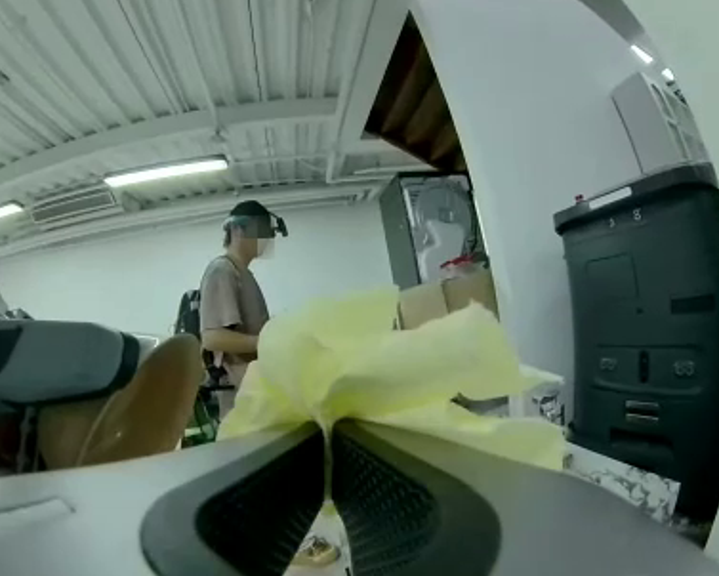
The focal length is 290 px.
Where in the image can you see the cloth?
(374,363)

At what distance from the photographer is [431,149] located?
2.597 m

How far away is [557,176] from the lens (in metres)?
1.096

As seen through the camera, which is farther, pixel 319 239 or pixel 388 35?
pixel 319 239

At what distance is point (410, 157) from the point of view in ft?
10.285

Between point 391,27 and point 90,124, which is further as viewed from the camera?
point 90,124

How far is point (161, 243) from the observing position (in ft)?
10.089

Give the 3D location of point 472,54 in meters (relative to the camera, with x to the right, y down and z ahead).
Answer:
(0.559, -1.106, 1.109)

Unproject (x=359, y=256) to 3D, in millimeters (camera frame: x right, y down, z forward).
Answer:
(2, -411, 3737)

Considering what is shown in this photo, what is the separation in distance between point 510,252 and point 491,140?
0.471 meters

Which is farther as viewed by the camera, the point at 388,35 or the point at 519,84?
the point at 388,35

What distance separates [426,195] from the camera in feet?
6.424

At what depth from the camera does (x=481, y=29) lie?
116.2 centimetres

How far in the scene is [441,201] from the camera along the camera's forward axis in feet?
6.475

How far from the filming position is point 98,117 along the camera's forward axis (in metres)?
1.564

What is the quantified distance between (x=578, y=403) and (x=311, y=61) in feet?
8.128

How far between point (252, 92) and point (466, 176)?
1.802 metres

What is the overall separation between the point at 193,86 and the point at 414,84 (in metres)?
1.683
